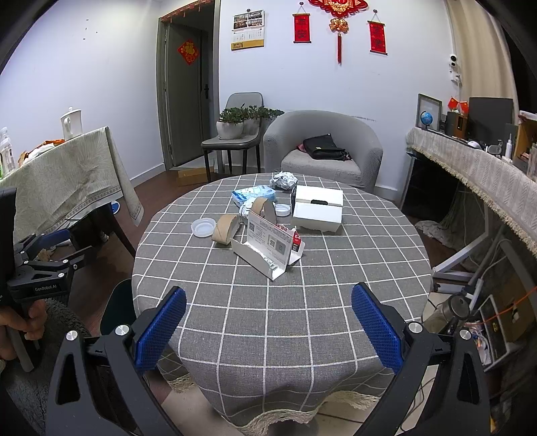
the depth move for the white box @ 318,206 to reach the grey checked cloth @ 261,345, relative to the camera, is closer
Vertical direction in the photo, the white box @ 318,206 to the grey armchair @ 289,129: up.
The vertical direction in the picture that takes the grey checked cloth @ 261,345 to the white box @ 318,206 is up.
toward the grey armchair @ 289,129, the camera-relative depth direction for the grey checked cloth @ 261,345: farther
